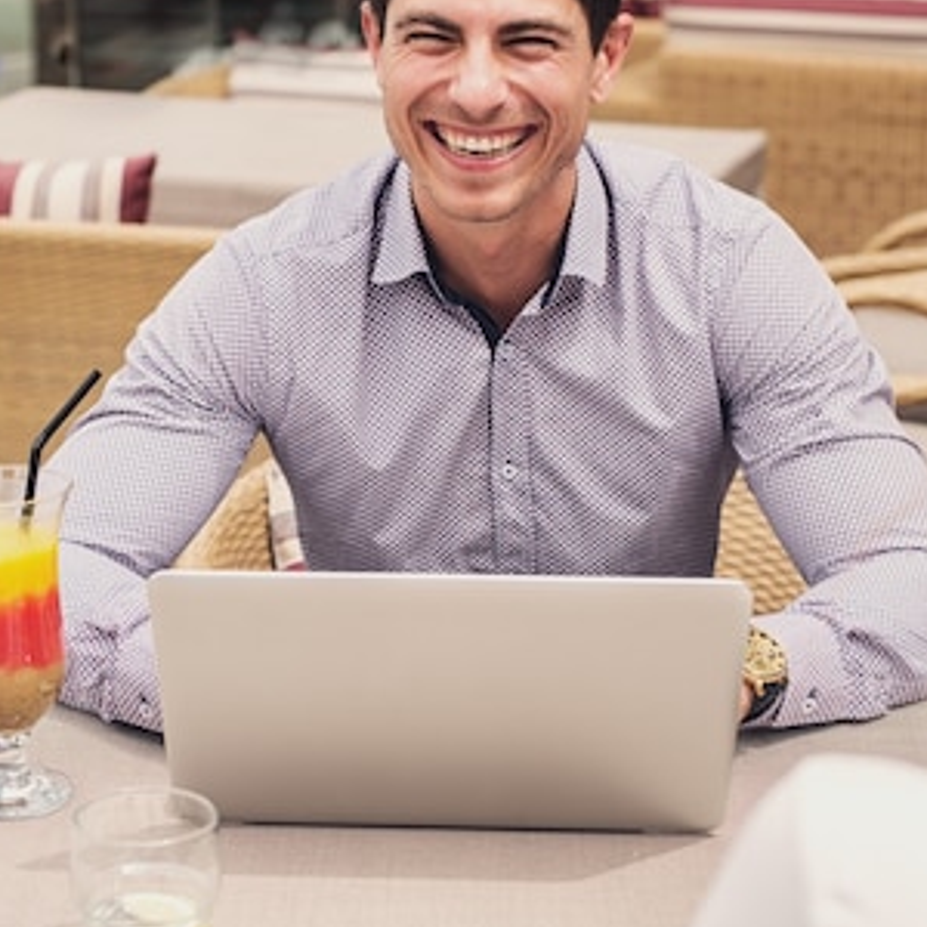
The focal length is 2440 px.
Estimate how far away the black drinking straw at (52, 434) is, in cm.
164.6
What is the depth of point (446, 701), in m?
1.509
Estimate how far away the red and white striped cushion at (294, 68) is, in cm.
450.4
